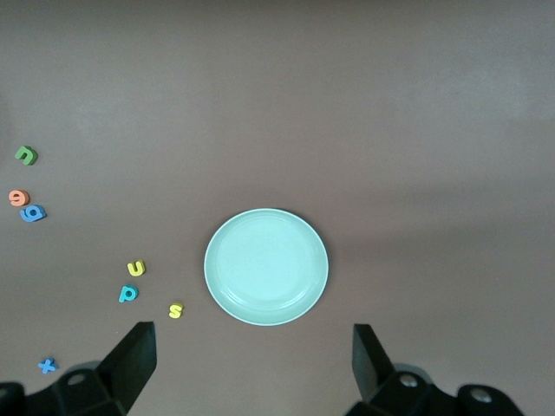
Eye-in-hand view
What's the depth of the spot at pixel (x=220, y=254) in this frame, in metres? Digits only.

0.547

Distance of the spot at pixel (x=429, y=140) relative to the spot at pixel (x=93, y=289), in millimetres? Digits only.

605

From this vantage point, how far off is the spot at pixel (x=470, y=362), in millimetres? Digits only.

594

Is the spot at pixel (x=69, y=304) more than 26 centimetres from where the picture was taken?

Yes

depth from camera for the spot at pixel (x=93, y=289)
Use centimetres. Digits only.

57.0

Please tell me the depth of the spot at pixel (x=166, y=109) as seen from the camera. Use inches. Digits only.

20.1

